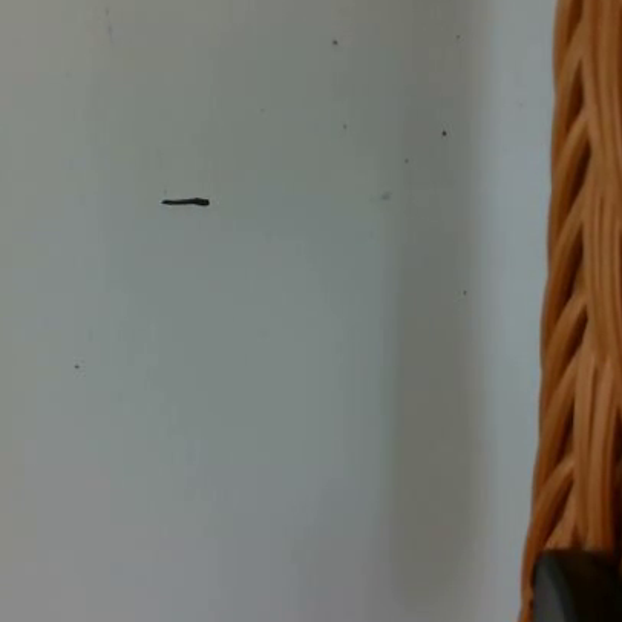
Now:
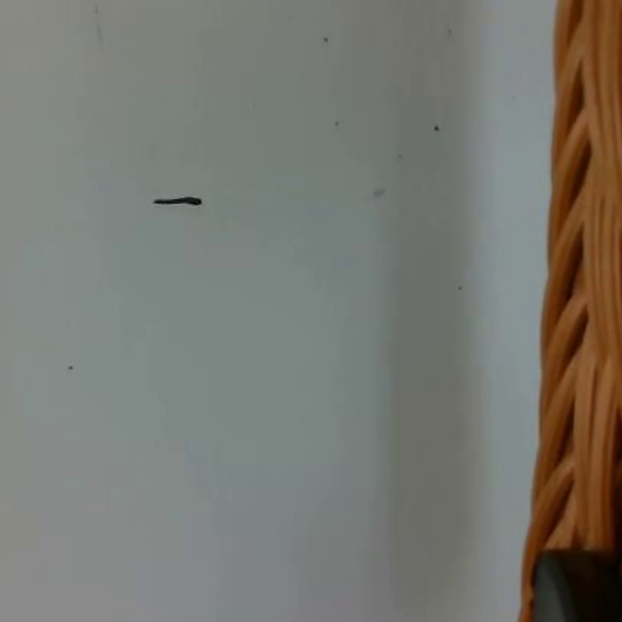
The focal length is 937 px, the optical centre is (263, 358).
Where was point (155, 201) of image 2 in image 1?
[163, 201]
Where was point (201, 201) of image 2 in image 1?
[209, 202]
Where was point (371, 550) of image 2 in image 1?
[371, 553]
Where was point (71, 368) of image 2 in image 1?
[75, 367]
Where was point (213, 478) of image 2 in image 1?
[215, 479]
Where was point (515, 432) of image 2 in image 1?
[517, 437]
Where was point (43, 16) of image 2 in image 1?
[54, 15]
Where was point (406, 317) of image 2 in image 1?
[410, 321]
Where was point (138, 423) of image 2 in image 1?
[142, 423]
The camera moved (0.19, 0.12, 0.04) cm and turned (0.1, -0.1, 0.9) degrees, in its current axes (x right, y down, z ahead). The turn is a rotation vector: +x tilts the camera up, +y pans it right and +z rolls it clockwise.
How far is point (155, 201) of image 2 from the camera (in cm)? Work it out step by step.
Same point in image 1: (163, 201)
Lens distortion: small
Corrected for the turn = (163, 201) rotated by (-0.1, 0.1, -0.9) degrees = (162, 204)
Shift in x = 162 - 155 = 7 px, too small to triangulate
Depth ~ 26.8 cm
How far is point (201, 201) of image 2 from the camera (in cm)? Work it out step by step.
Same point in image 1: (209, 202)
Lens distortion: small
Corrected for the turn = (209, 202) rotated by (-0.1, 0.1, -0.9) degrees = (208, 205)
Shift in x = 208 - 201 = 7 px, too small to triangulate
Depth ~ 27.4 cm
